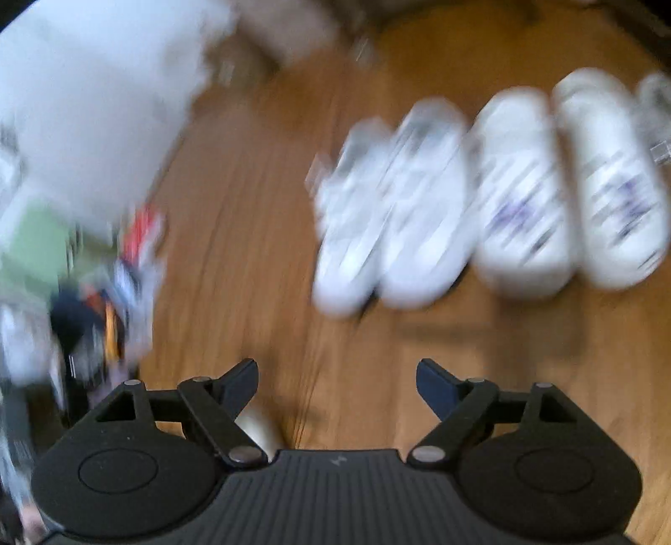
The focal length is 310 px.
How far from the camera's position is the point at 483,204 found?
0.765 ft

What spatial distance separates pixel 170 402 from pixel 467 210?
26.7cm

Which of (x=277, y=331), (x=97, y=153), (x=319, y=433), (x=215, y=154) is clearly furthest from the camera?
(x=97, y=153)

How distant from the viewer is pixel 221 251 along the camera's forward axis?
567 millimetres

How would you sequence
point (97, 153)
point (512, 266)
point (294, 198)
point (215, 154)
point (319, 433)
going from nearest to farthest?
point (512, 266), point (319, 433), point (294, 198), point (215, 154), point (97, 153)

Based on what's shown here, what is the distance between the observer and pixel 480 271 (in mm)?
274

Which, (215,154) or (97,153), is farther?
(97,153)

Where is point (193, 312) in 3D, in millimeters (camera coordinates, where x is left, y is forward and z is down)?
(277, 543, 46)

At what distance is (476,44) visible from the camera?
40.7 cm

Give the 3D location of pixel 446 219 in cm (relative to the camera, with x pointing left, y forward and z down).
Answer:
(-9.4, 25.9, -6.1)

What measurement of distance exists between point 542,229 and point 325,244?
0.212 metres

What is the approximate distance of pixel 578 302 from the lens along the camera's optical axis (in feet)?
0.678

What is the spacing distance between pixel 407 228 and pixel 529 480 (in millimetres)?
247

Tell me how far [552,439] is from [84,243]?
4.098 feet

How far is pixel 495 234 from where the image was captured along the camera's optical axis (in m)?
0.215

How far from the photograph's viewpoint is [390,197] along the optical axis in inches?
11.01

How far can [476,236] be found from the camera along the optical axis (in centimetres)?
24.5

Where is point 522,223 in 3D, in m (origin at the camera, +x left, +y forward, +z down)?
(-0.133, 0.195, -0.047)

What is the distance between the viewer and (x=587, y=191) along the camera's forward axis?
0.619ft

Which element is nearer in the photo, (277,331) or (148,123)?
(277,331)

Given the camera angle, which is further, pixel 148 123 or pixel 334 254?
pixel 148 123

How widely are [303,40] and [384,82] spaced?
0.701 m

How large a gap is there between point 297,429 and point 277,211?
348 mm
